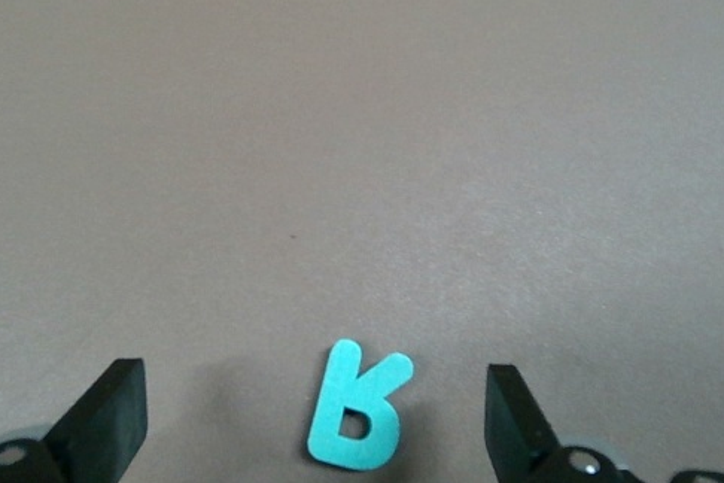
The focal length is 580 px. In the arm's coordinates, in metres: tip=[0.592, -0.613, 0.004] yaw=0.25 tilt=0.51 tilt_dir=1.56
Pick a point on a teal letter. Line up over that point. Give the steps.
Teal letter: at (364, 394)
Going straight down, the gripper lands at: (315, 392)
Offset right in the image ≈ 0.014 m
Offset up in the image ≈ -0.001 m
Image right, in the arm's axes = (cos(yaw), sin(yaw)) = (cos(0.25), sin(0.25)) = (0.969, 0.247)
Image up, in the arm's axes = (-sin(yaw), cos(yaw)) = (-0.247, 0.969)
Move = offset right × image right + offset up × image up = 0.014 × (0.969, 0.247) + (-0.001) × (-0.247, 0.969) = (0.014, 0.002) m
Goal = tip + move = (0.592, -0.613) + (0.014, 0.002) = (0.606, -0.611) m
Distance to move = √(0.014² + 0.002²) = 0.014 m
Already lined up (within 0.02 m)? 0.014 < 0.02, so yes
